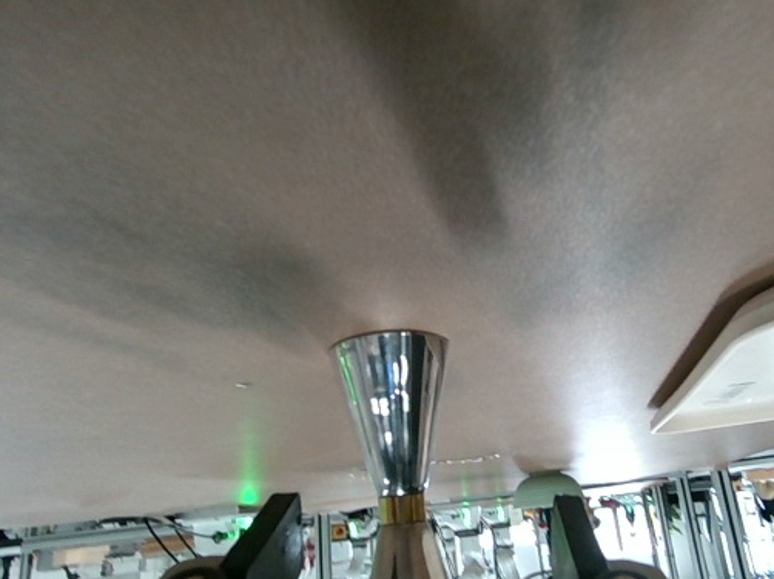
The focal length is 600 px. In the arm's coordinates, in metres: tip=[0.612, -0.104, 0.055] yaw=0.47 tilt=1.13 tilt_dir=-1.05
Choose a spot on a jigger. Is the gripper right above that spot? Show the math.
Jigger: at (393, 448)
Where the gripper would land: (405, 349)
Gap right in the image ≈ -0.008 m
Gap up in the image ≈ -0.017 m
Image right, in the arm's axes = (cos(yaw), sin(yaw)) = (cos(0.47), sin(0.47)) = (0.892, 0.453)
Image up, in the arm's axes = (-sin(yaw), cos(yaw)) = (-0.453, 0.892)
Move = gap right · image right + gap up · image up = -0.008 · (0.892, 0.453) + (-0.017) · (-0.453, 0.892) = (0.001, -0.019) m
Goal = tip + move = (0.612, -0.104) + (0.001, -0.019) = (0.613, -0.123) m
Distance to move = √(0.001² + (-0.019)²) = 0.019 m
Lined up (within 0.02 m)? 0.019 < 0.02, so yes
